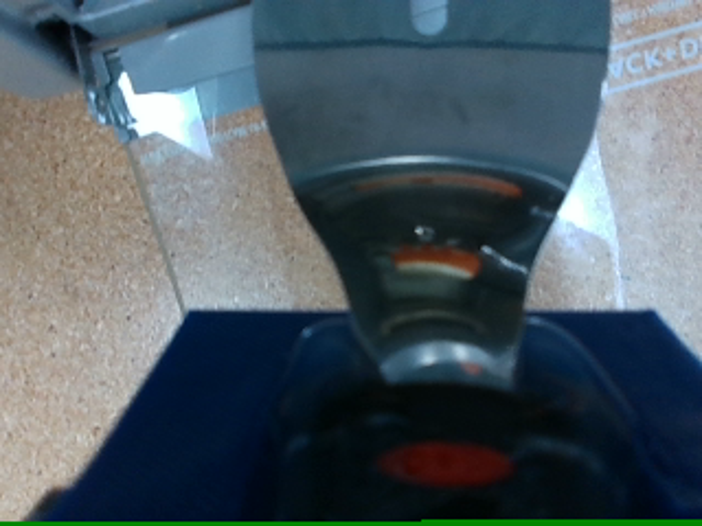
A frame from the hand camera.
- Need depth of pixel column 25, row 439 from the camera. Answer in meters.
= 0.250
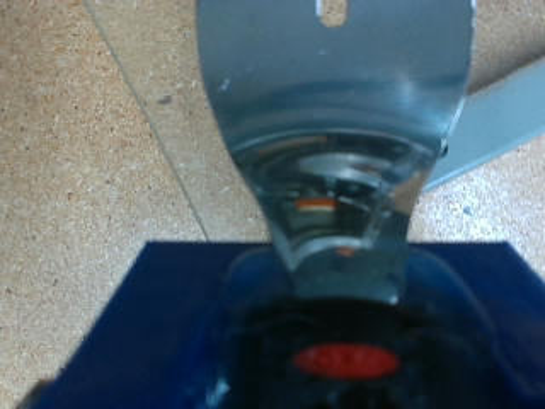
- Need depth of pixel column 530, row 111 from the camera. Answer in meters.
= 0.176
